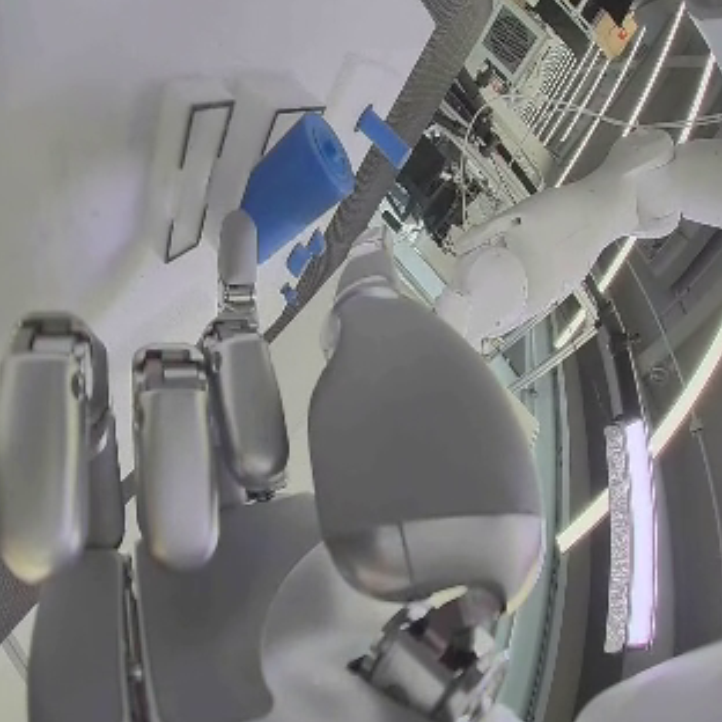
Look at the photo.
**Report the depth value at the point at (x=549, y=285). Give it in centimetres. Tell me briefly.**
In this image, the depth of the point at (x=549, y=285) is roughly 33.1 centimetres.

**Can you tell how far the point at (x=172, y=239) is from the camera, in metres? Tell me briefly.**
In this image, the depth of the point at (x=172, y=239) is roughly 0.101 metres.

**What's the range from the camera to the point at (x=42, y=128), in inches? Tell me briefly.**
In camera coordinates, the point at (x=42, y=128) has a depth of 1.5 inches.

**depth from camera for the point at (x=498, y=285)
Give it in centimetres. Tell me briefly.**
From the viewpoint of this photo, the point at (x=498, y=285) is 32.7 centimetres away.

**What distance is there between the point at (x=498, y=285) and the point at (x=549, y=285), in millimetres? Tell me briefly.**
The point at (x=498, y=285) and the point at (x=549, y=285) are 69 millimetres apart.

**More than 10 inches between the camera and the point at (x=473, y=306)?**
Yes.

